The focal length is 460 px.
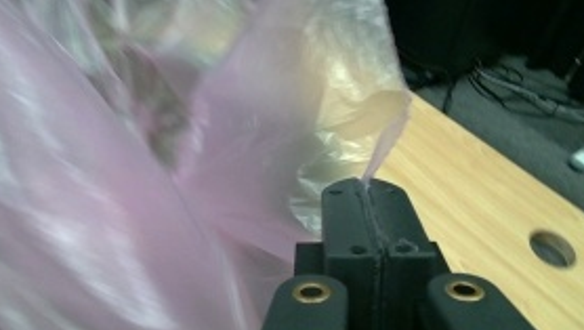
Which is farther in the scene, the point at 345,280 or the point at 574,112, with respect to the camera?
the point at 574,112

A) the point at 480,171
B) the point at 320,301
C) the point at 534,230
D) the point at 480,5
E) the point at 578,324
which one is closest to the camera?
the point at 320,301

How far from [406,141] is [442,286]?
0.502 m

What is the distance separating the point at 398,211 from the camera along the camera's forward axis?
0.095 meters

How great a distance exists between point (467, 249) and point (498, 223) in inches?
2.28

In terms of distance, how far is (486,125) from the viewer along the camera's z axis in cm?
174.8

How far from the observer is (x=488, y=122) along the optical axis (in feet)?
5.794

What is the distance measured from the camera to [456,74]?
6.157 ft

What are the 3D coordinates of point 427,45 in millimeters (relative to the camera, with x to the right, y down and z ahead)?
(516, -454, 1718)

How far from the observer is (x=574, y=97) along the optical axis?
1971 millimetres

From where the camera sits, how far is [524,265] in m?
0.431

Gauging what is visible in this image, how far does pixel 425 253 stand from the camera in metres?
0.077

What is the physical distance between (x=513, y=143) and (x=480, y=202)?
4.458ft

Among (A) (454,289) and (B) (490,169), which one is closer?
(A) (454,289)

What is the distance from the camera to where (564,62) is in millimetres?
2032

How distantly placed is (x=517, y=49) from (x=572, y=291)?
2.033 metres

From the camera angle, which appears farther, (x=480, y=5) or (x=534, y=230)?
(x=480, y=5)

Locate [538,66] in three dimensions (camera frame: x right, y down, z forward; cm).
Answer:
(117.8, -47.2, 211.5)

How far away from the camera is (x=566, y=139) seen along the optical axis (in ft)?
5.713

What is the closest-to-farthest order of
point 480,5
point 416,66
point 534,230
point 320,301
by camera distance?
point 320,301, point 534,230, point 480,5, point 416,66

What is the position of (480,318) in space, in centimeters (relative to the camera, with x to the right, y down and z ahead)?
(2.6, 2.1, 6.0)
